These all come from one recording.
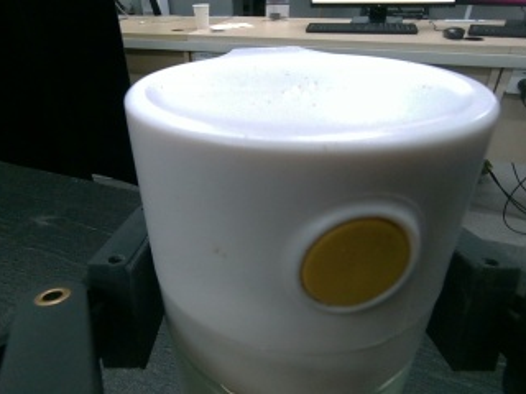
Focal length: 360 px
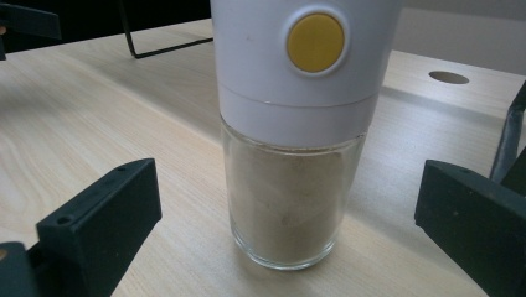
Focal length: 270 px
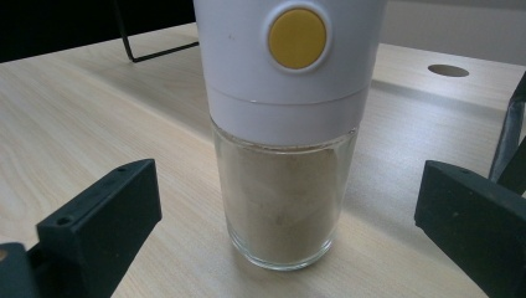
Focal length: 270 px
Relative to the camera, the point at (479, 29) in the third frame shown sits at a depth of 4 ft.
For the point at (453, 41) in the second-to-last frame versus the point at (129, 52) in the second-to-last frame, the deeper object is the point at (453, 41) in the second-to-last frame.
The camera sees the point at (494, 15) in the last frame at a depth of 4 ft.
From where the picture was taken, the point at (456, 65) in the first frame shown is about 4 ft away.
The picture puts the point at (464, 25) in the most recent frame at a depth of 4 ft.
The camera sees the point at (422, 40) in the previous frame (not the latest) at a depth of 4 ft.
